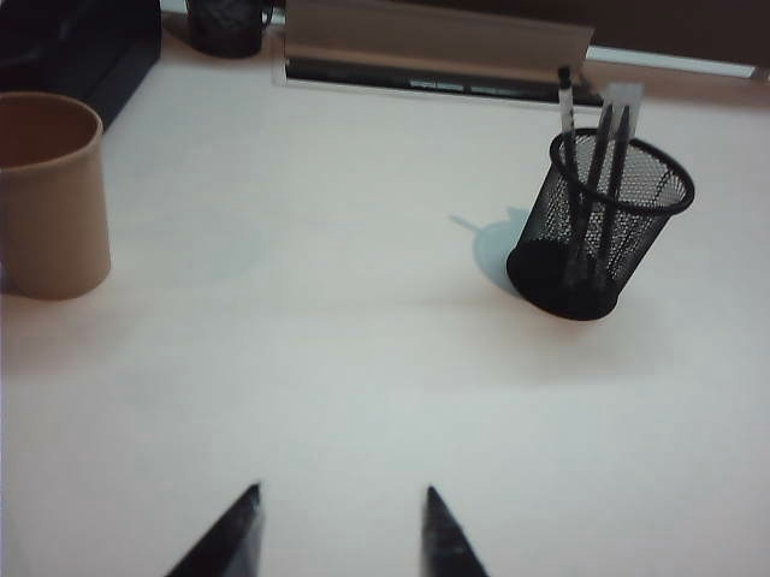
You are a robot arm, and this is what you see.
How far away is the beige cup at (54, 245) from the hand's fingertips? 26.3 centimetres
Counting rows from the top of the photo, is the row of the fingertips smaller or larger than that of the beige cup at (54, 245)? Larger
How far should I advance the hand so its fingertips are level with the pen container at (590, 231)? 24.4 centimetres
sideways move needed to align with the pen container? Right by 12.5 centimetres
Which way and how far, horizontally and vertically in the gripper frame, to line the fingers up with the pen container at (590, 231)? Right by 12.5 centimetres and down by 5.0 centimetres
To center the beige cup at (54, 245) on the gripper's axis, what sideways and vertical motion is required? Left by 17.1 centimetres and down by 4.0 centimetres
